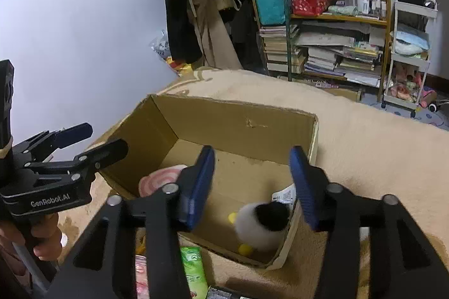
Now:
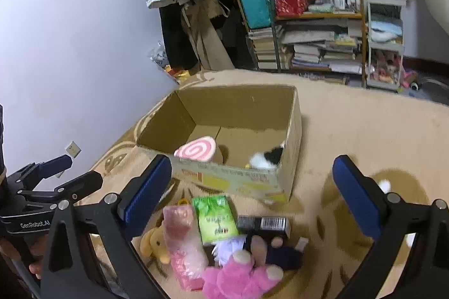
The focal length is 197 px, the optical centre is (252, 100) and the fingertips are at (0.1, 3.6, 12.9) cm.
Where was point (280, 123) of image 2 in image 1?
[285, 157]
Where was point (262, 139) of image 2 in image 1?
[258, 173]
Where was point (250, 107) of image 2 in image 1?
[245, 132]
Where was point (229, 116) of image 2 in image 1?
[220, 136]
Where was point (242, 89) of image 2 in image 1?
[237, 107]
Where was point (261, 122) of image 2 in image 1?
[261, 152]
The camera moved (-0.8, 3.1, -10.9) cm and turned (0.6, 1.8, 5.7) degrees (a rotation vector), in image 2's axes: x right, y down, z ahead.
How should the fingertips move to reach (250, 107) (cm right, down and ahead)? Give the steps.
Match in image 1: (245, 132)
Lens distortion: small
Without the rotation = (245, 132) rotated by (-0.6, -1.8, -5.7) degrees = (242, 135)
Parallax in y = 135 - 107 = 28 px
Pixels from centre = 135 - 100 = 35 px
Depth = (focal length * move down - pixels from centre * move ahead) / parallax = (197 * 3.1 - 35 * (-10.9)) / 28 = (610.7 - (-381.5)) / 28 = 992.2 / 28 = 35.4 cm
Right of the camera = (x - centre x) * depth / focal length = (250 - 252) * 35.4 / 197 = -0.4 cm
Down from the camera = (y - centre y) * depth / focal length = (107 - 100) * 35.4 / 197 = 1.3 cm
From the fingertips = (right, down, depth) - fingertips = (-0.4, 1.3, 35.4) - (0.1, 3.6, 12.9) = (-0.5, -2.3, 22.5) cm
Between the fingers? no
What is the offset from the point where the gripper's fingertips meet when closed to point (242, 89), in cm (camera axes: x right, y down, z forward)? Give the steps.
Match in image 1: (237, 107)
Lens distortion: small
Without the rotation = (237, 107) rotated by (-0.6, -1.8, -5.7) degrees = (232, 111)
Parallax in y = 111 - 89 = 22 px
Pixels from centre = 111 - 100 = 11 px
Depth = (focal length * move down - pixels from centre * move ahead) / parallax = (197 * 3.1 - 11 * (-10.9)) / 22 = (610.7 - (-119.9)) / 22 = 730.6 / 22 = 33.2 cm
Right of the camera = (x - centre x) * depth / focal length = (242 - 252) * 33.2 / 197 = -1.7 cm
Down from the camera = (y - centre y) * depth / focal length = (89 - 100) * 33.2 / 197 = -1.9 cm
From the fingertips = (right, down, depth) - fingertips = (-1.7, -1.9, 33.2) - (0.1, 3.6, 12.9) = (-1.8, -5.5, 20.3) cm
Between the fingers? no
